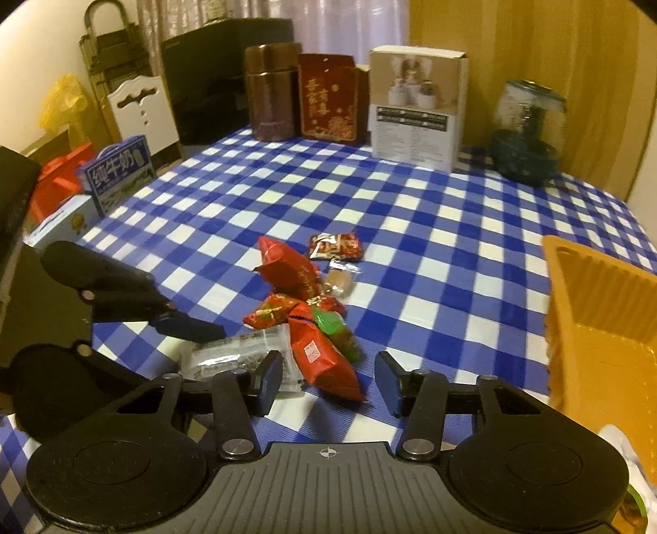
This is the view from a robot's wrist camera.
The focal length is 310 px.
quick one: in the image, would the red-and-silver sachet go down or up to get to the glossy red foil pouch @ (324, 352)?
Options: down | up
down
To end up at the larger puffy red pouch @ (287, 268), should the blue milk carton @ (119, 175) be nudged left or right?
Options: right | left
right
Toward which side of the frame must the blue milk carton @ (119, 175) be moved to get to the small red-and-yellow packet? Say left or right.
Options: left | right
right
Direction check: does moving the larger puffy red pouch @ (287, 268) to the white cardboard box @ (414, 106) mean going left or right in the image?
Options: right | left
right
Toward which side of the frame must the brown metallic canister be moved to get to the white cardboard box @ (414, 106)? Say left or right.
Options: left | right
right
